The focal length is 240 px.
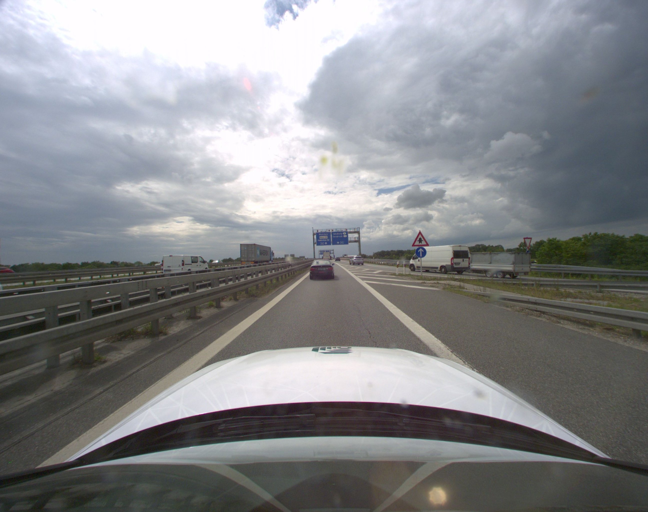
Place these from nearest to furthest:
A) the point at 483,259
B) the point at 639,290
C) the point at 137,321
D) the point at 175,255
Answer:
1. the point at 137,321
2. the point at 639,290
3. the point at 483,259
4. the point at 175,255

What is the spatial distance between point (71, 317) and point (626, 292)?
54.7 ft

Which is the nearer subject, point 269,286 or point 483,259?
point 269,286

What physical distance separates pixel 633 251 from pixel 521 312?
73.0m

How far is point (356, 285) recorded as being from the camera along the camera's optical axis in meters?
12.4

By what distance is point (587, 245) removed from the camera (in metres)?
56.7

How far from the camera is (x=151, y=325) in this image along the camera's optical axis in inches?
189

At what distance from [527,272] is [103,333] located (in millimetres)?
19604

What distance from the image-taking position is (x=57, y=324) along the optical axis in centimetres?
360

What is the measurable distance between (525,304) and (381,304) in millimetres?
3788

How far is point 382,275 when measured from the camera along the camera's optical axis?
19122 mm

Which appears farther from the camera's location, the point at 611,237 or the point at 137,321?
the point at 611,237

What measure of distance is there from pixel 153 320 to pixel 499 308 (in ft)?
26.1

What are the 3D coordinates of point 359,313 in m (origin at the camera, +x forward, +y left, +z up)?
(6.62, -0.83, -1.58)

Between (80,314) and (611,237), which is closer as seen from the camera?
(80,314)

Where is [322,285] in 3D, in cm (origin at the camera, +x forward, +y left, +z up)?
(1316, 31, -165)

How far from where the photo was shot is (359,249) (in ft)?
257

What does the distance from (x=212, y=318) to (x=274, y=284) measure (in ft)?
25.4

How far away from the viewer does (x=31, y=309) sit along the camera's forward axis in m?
2.73

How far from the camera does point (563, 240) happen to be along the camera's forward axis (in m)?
60.6

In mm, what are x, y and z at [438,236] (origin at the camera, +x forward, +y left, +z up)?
(15983, -7241, 1155)

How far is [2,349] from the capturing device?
2.32 meters

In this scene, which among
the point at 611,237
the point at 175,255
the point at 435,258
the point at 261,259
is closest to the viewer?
the point at 175,255
